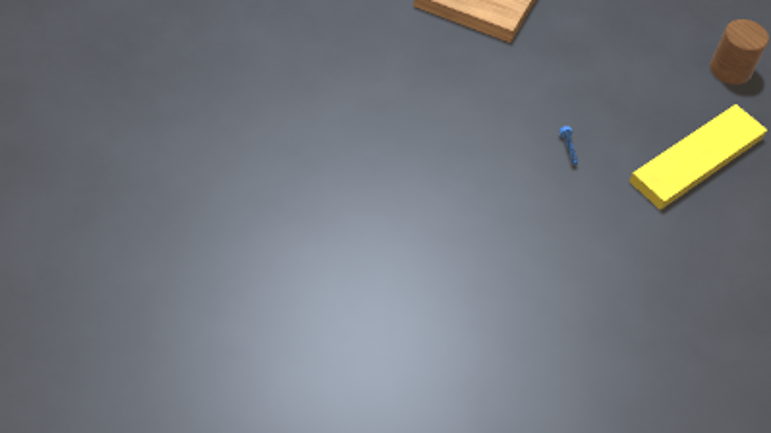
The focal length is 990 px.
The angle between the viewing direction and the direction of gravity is 35°.
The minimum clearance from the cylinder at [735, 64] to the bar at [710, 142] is 30 mm.
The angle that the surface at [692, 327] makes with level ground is 0°.
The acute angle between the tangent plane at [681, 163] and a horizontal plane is 0°.
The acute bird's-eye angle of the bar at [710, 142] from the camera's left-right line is 38°.
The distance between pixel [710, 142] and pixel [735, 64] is 75 mm.
